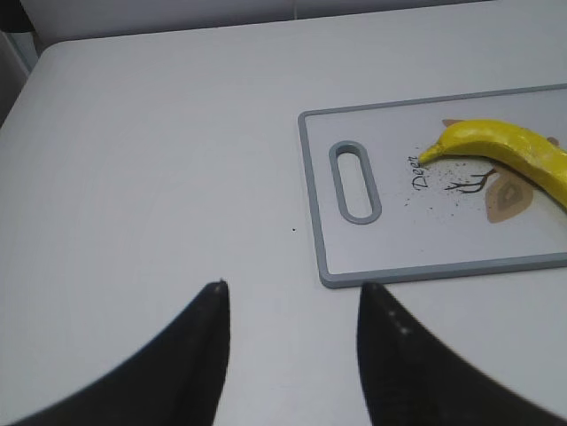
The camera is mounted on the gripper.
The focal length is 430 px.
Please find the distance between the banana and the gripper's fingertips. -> 35.0 centimetres
